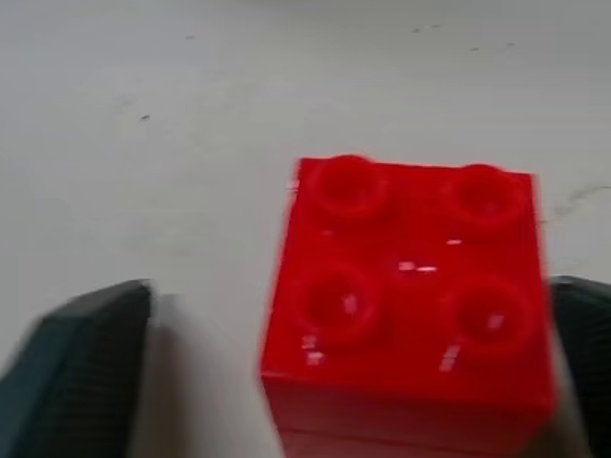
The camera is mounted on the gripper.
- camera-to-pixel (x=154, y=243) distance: 11 cm.
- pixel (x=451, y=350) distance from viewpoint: 7 cm.
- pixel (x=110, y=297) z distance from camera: 9 cm.
